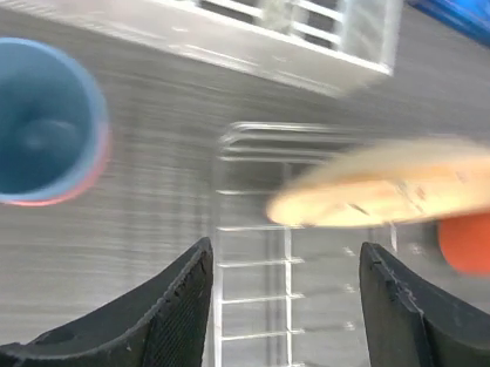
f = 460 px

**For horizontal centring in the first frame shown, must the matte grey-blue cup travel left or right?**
Right

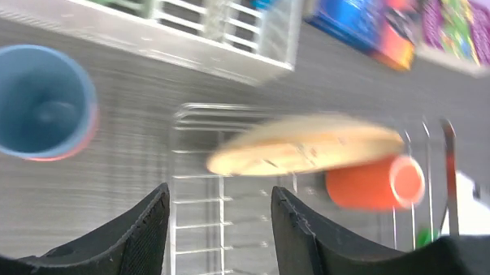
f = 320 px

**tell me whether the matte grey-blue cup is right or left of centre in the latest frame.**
Left

